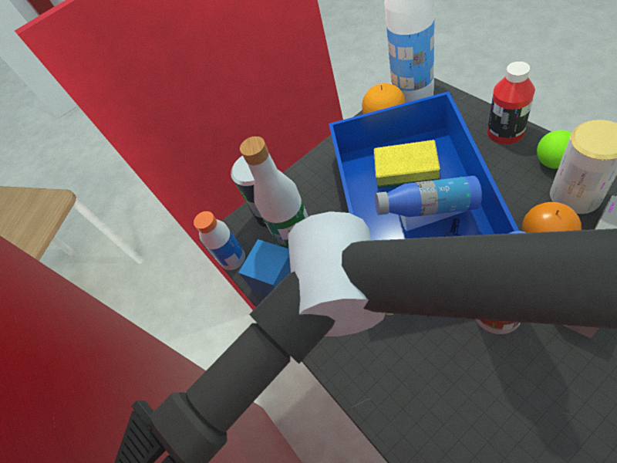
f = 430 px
depth from camera for the cube @ x=265, y=267
I need it in cm. Return JSON.
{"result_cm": 60.8}

distance from camera to the ball @ x=553, y=148 (cm)? Return JSON.
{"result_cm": 61.8}

Would the bottle @ x=431, y=197 be more than 81 cm from the camera in this shot? Return JSON.
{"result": false}

Compute the depth of the surface at x=203, y=459 in camera coordinates. I need it in cm. Return JSON.
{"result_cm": 29.5}

what is distance of the can @ x=587, y=167 to the camera
I need it in cm. Return JSON.
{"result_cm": 52.9}

Compare the surface at x=585, y=91 with the surface at x=522, y=81: which one is closer to the camera? Return JSON.
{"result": "surface at x=522, y=81"}

